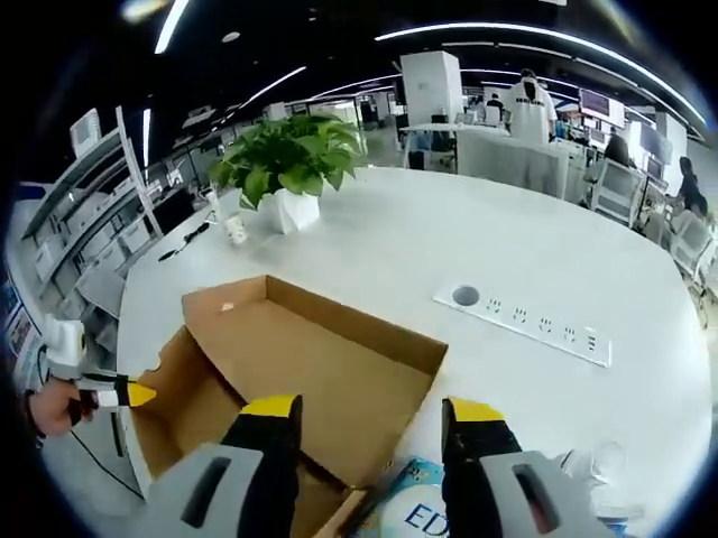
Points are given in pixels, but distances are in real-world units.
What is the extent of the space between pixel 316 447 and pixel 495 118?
5347 millimetres

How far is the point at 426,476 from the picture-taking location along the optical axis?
0.13 meters

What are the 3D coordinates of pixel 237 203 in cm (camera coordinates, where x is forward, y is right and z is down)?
(100.1, -67.2, -43.1)

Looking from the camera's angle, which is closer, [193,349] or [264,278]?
[193,349]

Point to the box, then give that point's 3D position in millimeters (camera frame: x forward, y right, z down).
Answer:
(314, 359), at (241, -60, 75)

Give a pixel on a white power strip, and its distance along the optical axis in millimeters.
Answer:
(527, 325), 270 millimeters

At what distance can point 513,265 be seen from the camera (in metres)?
0.36

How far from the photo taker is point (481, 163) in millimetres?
2434

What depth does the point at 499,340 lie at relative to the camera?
0.27 metres

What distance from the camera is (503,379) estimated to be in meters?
0.23

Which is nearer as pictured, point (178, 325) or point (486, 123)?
point (178, 325)

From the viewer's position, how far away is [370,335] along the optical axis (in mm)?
275

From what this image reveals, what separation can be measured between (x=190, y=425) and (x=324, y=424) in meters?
0.24

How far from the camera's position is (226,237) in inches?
26.56

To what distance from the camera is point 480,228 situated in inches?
18.29

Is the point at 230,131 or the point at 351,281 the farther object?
the point at 230,131

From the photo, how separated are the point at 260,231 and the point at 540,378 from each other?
0.73 metres

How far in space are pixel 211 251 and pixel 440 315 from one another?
2.247 feet

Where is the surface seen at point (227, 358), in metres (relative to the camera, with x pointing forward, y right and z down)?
(0.205, -0.148, 0.072)

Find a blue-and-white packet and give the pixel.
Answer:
[410,518]
